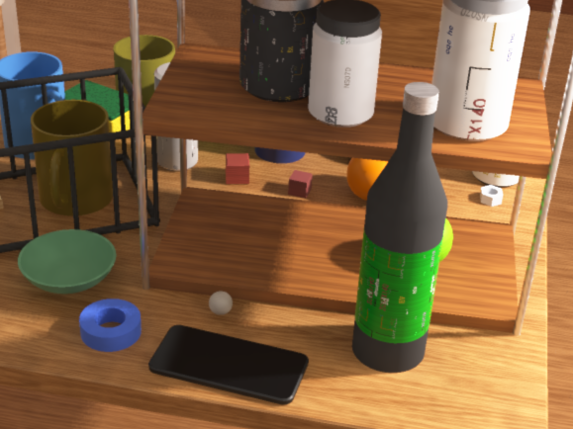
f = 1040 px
the jar @ (344, 62) vs the spot at pixel (495, 269) farther: the spot at pixel (495, 269)
depth at the spot at pixel (127, 154): 136 centimeters
direct distance the bottle @ (402, 244)–the spot at pixel (382, 193): 5 centimeters
